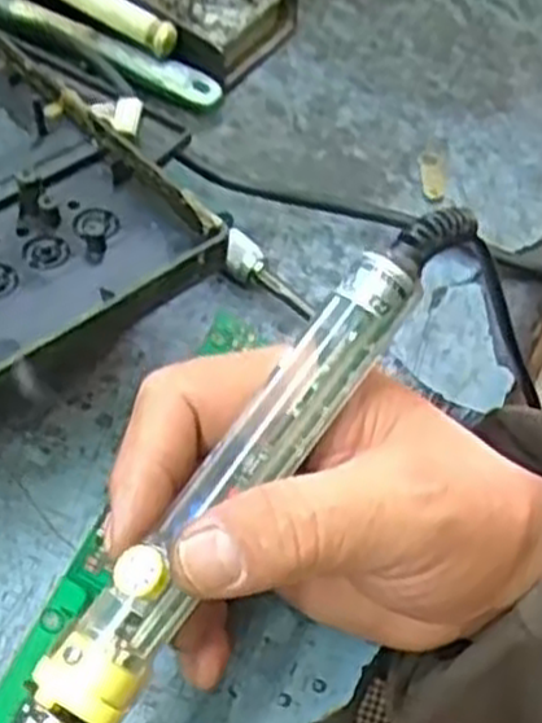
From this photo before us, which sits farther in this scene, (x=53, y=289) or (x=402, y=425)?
(x=53, y=289)

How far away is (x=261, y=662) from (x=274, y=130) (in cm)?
27.0

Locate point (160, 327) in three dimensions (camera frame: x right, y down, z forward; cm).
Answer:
(-4.4, -1.2, 40.3)

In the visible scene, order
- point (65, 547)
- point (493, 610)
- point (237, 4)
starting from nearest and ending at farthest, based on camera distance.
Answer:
point (493, 610)
point (65, 547)
point (237, 4)

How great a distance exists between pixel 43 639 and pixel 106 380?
121 mm

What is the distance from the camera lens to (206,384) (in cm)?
26.6

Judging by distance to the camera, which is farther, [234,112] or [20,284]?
[234,112]

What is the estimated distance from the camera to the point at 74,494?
35.3 cm

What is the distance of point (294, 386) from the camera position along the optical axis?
0.265 m

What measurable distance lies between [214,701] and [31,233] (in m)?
0.172

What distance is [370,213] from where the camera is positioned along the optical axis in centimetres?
44.2

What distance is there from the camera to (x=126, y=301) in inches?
12.82

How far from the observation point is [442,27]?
0.547 meters

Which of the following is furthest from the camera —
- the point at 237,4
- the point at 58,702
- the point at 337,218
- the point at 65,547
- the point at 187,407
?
the point at 237,4

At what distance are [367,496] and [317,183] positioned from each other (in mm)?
241

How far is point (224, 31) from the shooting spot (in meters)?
0.528

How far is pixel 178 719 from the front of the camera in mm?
298

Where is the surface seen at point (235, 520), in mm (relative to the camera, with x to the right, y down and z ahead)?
(-9, 38, 237)

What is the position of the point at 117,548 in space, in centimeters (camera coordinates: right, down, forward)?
(-3.9, 4.8, 24.9)

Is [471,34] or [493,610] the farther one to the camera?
[471,34]

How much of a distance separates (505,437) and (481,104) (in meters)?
0.234

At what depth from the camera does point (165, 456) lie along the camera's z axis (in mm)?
258

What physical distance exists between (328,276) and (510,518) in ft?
0.588
